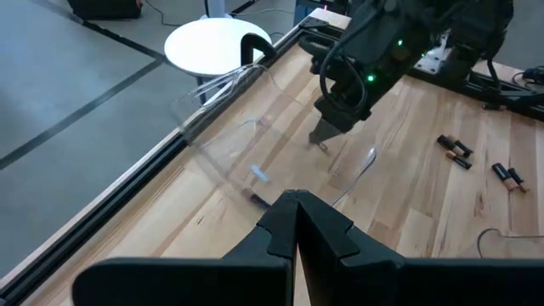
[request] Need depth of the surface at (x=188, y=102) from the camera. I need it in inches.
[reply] It's 20.9 in away.
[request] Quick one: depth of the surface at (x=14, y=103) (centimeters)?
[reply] Depth: 182.3 cm.
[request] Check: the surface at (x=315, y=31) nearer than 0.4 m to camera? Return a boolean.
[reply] False
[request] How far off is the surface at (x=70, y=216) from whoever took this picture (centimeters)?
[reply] That's 133.2 cm.
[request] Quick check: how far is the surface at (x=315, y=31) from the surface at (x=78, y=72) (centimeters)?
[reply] Roughly 209.6 cm.
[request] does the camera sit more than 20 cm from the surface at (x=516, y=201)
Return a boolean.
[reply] True
